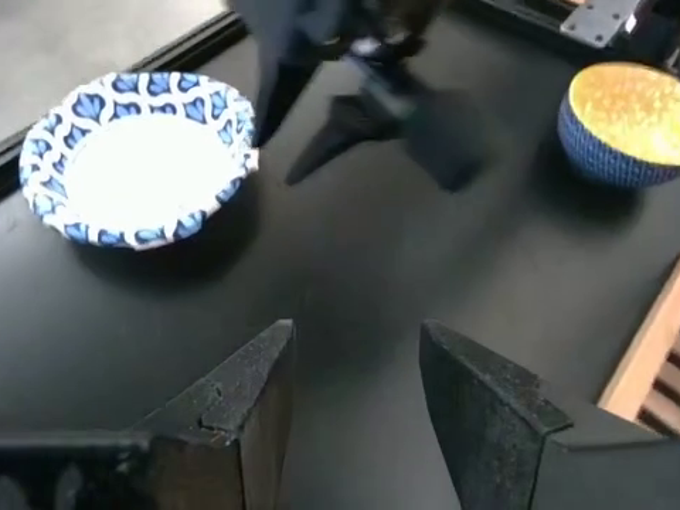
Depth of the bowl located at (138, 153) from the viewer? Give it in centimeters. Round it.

That's 40 centimeters.

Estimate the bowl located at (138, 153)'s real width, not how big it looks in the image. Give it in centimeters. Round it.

I'd put it at 18 centimeters.

